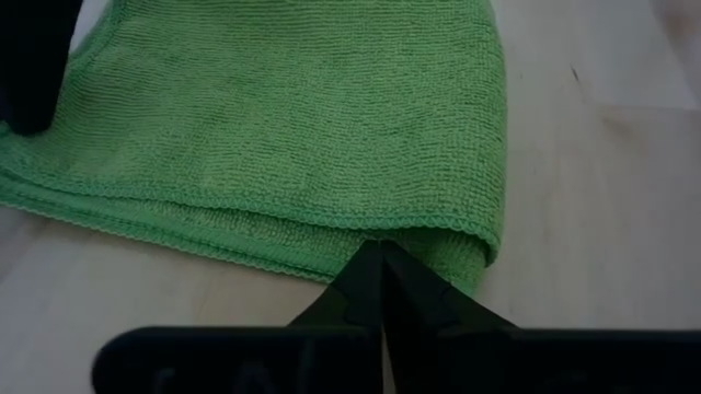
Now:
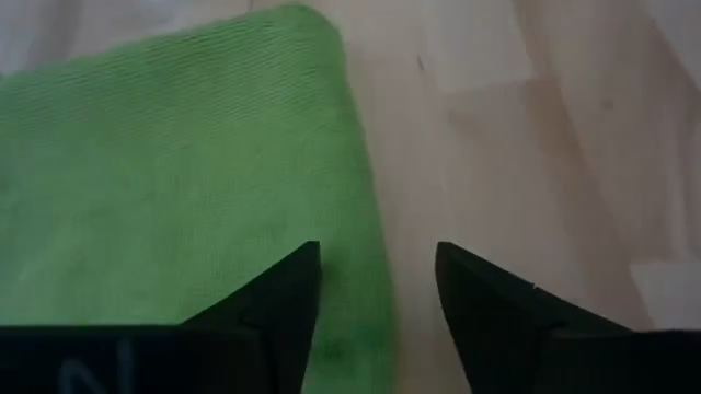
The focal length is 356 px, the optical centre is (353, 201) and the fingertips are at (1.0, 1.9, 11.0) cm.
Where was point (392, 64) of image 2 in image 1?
[547, 70]
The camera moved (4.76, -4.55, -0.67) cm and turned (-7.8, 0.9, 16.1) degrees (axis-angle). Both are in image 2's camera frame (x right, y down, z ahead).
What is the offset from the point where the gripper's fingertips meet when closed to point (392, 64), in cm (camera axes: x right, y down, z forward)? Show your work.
In image 1: (547, 70)
Lens distortion: small
Without the rotation = (547, 70) rotated by (7.8, -0.9, -16.1) degrees = (500, -39)
Parallax in x = 500 - 392 = 108 px
Pixels from centre = 500 - 353 = 147 px
Depth = (focal length · move right - pixels from centre · move ahead) / parallax = (356 · 4.76 - 147 · (-0.67)) / 108 = (1694.56 - (-98.49)) / 108 = 1793.05 / 108 = 16.6 cm
Right of the camera = (x - centre x) · depth / focal length = (392 - 353) · 16.6 / 356 = 1.8 cm
Down from the camera = (y - centre y) · depth / focal length = (64 - 201) · 16.6 / 356 = -6.4 cm
From the fingertips = (right, down, depth) - fingertips = (1.8, -6.4, 16.6) - (1.0, 1.9, 11.0) = (0.8, -8.3, 5.6) cm
Between the fingers? no
